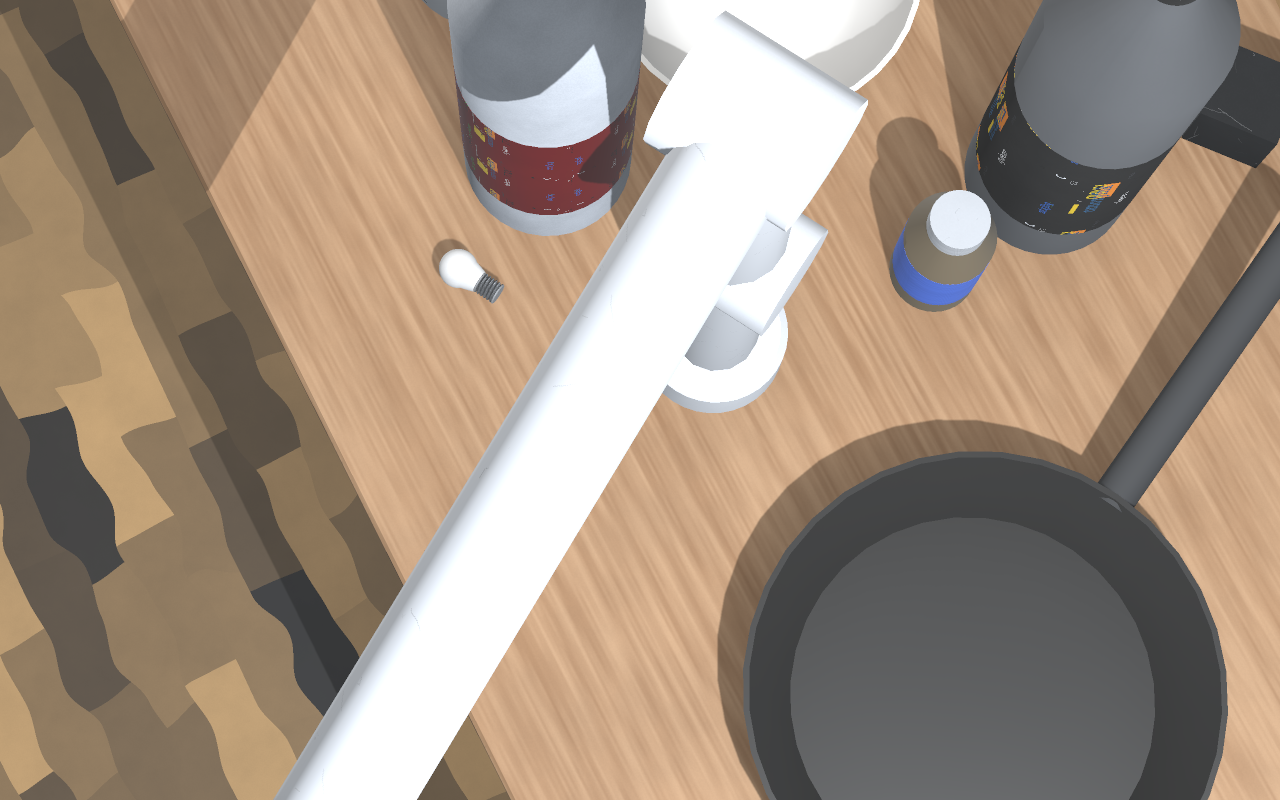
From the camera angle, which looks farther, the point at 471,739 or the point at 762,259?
the point at 471,739

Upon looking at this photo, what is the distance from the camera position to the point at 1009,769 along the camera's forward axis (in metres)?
1.32

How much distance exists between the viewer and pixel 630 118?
4.157 ft

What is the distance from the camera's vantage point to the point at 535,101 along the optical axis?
116.1cm

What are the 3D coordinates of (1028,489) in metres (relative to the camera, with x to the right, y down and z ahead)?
(0.197, 0.045, 1.330)

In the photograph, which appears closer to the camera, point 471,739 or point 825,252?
point 825,252

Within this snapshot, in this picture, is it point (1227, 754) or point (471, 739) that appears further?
point (471, 739)

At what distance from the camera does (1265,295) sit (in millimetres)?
1314

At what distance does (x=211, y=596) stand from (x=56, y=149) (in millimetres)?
390

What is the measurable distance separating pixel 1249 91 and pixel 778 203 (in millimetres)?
506

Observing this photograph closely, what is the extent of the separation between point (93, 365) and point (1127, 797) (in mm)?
1056

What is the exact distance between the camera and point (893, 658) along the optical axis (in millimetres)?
1334

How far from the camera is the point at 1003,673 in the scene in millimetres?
1334

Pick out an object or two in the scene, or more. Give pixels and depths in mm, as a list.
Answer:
- bulb (468, 274): 1354 mm
- bottle (943, 250): 1293 mm

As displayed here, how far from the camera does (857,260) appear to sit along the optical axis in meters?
1.38

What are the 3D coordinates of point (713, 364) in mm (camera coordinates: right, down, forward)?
(37, -18, 1315)

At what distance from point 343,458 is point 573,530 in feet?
1.42

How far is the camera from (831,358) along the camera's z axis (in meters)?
1.37
